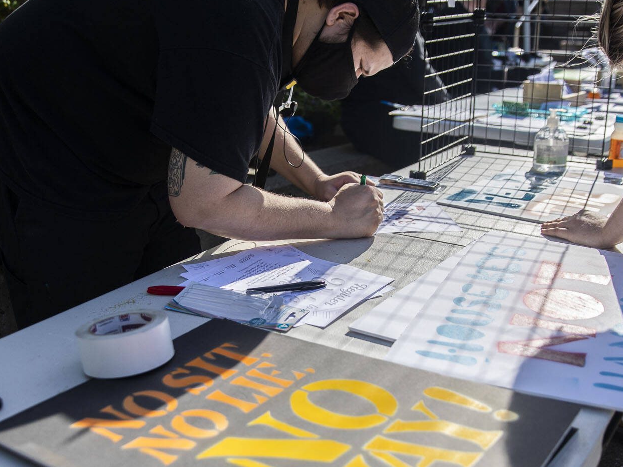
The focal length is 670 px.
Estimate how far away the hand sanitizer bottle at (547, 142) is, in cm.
224.0
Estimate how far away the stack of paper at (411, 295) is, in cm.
116.0
